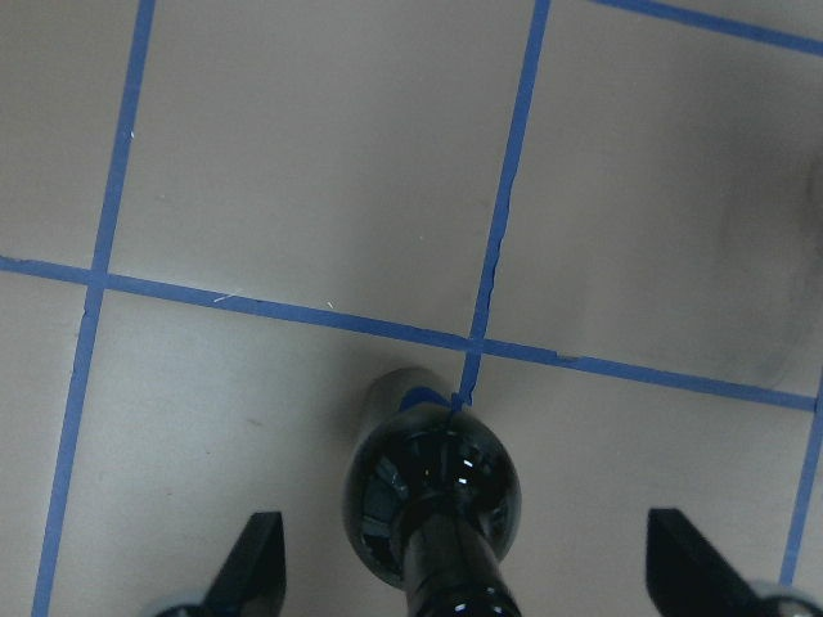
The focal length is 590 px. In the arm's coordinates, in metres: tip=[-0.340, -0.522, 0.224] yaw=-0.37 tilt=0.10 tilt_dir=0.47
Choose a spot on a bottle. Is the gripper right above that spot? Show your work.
Bottle: at (432, 487)
Where the gripper would land: (437, 461)
Error right in the picture ≈ -0.002 m
Error up in the picture ≈ -0.007 m
Picture right, in the arm's axes = (cos(yaw), sin(yaw)) = (cos(-0.37), sin(-0.37)) = (0.932, -0.362)
Picture up, in the arm's axes = (-sin(yaw), cos(yaw)) = (0.362, 0.932)
Move = error right × picture right + error up × picture up = -0.002 × (0.932, -0.362) + (-0.007) × (0.362, 0.932) = (-0.004, -0.006) m
Goal = tip + move = (-0.340, -0.522) + (-0.004, -0.006) = (-0.344, -0.528) m
Length of the move = √((-0.004)² + (-0.006)²) = 0.007 m
Lined up (within 0.02 m)? 0.007 < 0.02, so yes
